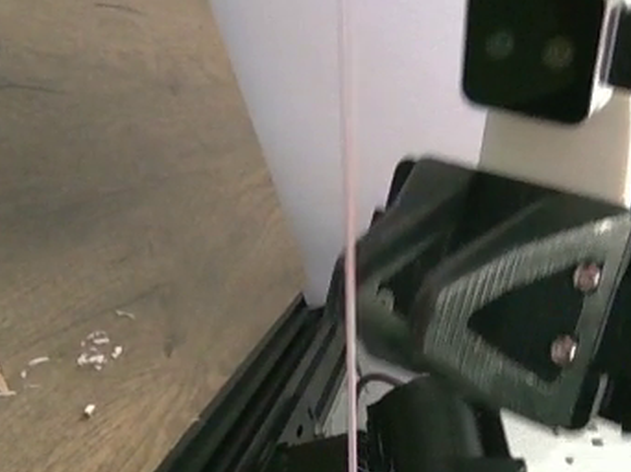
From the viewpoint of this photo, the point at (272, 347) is 56.8 centimetres away.
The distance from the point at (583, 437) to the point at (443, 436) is 9.6 centimetres.
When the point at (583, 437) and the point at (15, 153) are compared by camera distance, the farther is the point at (583, 437).
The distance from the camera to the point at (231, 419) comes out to 45.7 centimetres.
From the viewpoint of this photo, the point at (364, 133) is 72.9 centimetres away.
